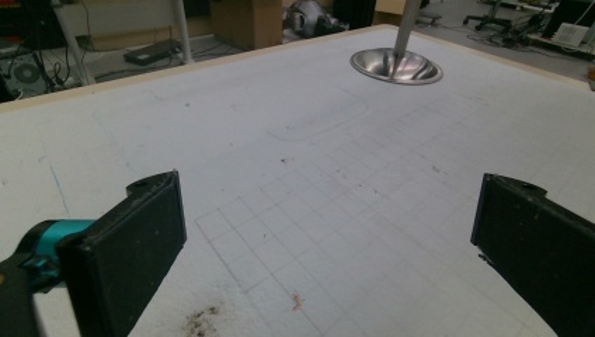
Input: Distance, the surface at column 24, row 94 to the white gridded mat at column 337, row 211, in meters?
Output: roughly 1.667m
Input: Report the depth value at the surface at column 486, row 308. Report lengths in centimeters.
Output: Looks like 19.1cm.
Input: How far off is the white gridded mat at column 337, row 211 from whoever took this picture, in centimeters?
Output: The white gridded mat at column 337, row 211 sits about 24.9cm away.
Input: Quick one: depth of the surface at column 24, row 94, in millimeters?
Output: Roughly 1320mm from the viewpoint.
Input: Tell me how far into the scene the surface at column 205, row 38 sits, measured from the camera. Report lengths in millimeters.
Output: Looks like 2550mm.
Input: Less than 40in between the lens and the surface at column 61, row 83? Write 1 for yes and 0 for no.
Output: 0
